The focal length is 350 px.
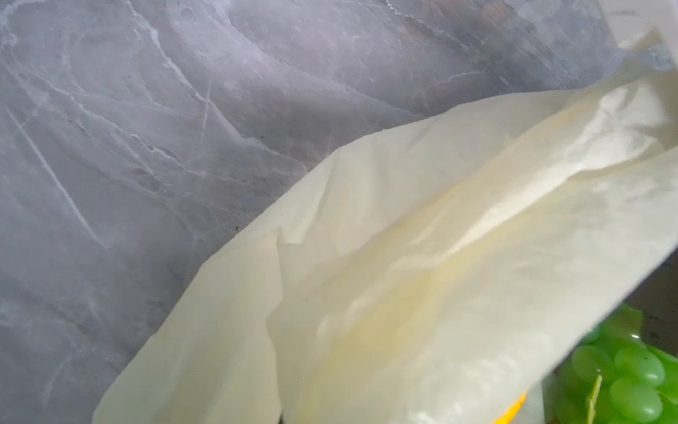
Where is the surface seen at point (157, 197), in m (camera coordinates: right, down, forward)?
(-0.082, -0.006, 0.151)

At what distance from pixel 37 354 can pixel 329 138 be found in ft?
0.512

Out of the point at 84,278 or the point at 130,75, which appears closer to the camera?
the point at 84,278

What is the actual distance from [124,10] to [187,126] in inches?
2.59

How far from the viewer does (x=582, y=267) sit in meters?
0.064

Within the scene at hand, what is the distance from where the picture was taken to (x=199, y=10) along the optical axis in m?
0.186

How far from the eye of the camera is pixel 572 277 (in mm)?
63

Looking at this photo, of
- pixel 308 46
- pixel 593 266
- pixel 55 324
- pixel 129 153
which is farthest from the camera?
pixel 308 46

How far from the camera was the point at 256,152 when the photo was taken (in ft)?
0.581

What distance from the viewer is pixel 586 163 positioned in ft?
0.253

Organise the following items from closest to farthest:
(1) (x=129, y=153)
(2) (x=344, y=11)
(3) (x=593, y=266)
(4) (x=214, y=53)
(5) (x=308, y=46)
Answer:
(3) (x=593, y=266)
(1) (x=129, y=153)
(4) (x=214, y=53)
(5) (x=308, y=46)
(2) (x=344, y=11)

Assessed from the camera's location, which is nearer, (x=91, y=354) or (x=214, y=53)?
(x=91, y=354)

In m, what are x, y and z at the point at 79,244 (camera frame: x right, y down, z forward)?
(-0.104, 0.012, 0.133)

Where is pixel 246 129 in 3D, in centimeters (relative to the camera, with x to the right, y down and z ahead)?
(-4.9, -4.0, 17.8)

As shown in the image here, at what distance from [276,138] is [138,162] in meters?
0.068

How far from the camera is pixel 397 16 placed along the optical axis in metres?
0.255

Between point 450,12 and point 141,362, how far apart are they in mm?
304

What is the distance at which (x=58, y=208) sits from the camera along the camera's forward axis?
13.3cm

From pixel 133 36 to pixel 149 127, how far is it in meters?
0.047

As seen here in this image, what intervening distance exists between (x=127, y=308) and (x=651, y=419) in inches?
9.07

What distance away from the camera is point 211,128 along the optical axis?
6.70 inches

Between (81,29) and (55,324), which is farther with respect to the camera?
(81,29)

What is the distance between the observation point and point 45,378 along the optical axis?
4.66 inches
